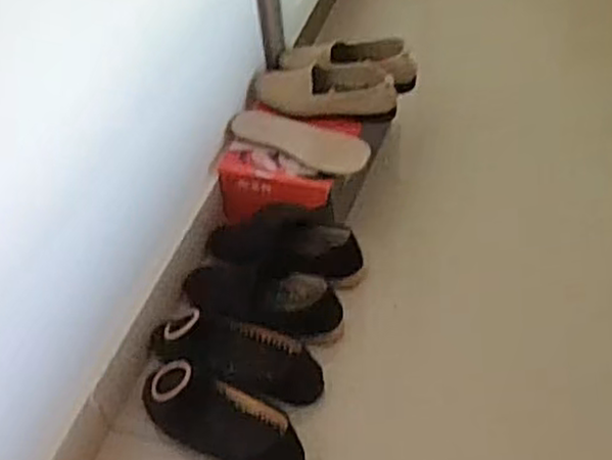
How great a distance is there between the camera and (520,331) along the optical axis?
1.108 meters

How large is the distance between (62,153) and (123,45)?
6.39 inches

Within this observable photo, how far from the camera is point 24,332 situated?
32.44 inches

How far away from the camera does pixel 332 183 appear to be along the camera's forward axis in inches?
44.10

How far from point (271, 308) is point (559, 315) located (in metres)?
0.435

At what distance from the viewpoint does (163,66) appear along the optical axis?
39.92 inches

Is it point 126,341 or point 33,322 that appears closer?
point 33,322

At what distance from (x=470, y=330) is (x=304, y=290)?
10.19 inches

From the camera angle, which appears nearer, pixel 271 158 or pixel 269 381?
pixel 269 381

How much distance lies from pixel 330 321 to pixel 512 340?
27.5cm

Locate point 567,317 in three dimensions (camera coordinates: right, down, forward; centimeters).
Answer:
(38.8, 13.0, 112.3)

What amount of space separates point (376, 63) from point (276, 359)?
49.8cm

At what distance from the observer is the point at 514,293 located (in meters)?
1.170

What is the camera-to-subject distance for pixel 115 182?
37.55 inches

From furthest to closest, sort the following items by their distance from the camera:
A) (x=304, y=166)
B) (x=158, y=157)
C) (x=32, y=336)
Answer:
(x=304, y=166), (x=158, y=157), (x=32, y=336)

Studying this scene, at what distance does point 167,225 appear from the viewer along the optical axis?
1073mm

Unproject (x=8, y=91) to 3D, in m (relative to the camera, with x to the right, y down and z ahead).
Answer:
(-0.312, -0.145, 0.791)

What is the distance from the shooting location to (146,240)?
1.028 m

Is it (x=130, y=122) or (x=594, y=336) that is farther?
(x=594, y=336)

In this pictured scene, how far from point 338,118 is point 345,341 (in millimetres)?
378

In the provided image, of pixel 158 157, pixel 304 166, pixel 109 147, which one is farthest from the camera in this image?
pixel 304 166

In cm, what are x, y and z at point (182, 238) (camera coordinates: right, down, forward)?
(-18.1, 1.3, 110.1)

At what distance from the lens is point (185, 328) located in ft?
3.367
